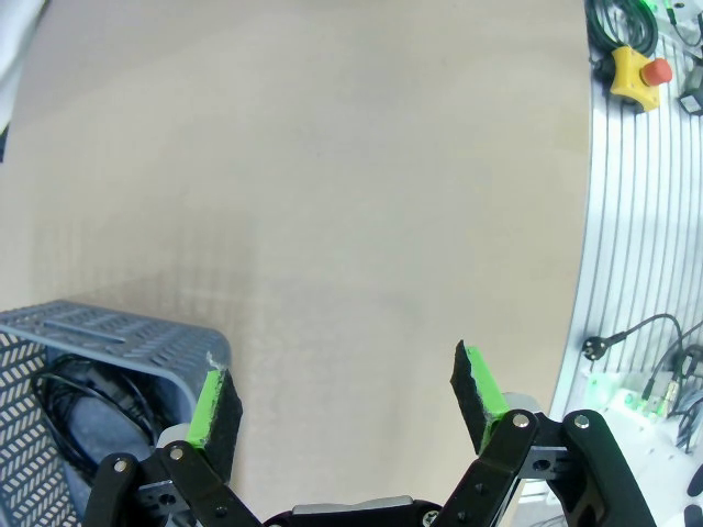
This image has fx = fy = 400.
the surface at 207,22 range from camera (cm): 29
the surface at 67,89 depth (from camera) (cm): 29
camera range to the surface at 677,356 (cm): 50
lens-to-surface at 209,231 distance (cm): 32
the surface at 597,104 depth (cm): 47
